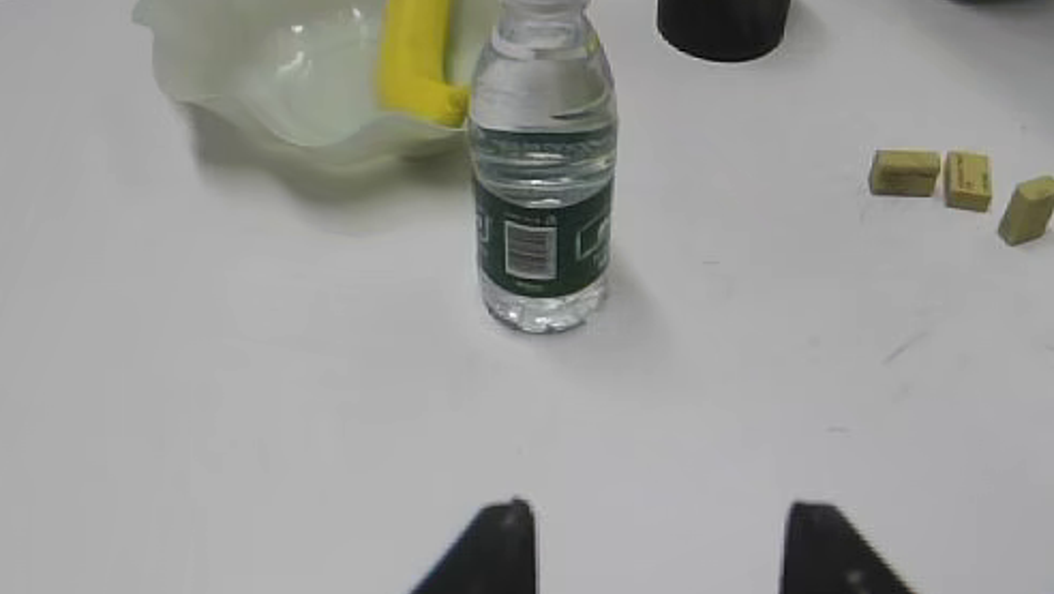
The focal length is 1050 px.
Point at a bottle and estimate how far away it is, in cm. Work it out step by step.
Pixel: (540, 121)
Opposite edges: (470, 130), (615, 130)
Size in the image = 615 - 470 = 145 px
Physical size ≈ 5.5 cm
Distance from the camera = focal length × physical size / size in the image = 1050 × 5.5 / 145 = 39.8 cm
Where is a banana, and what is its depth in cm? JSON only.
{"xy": [412, 86], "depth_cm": 51.7}
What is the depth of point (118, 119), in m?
0.552
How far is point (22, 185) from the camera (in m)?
0.514
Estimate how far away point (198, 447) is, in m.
0.417
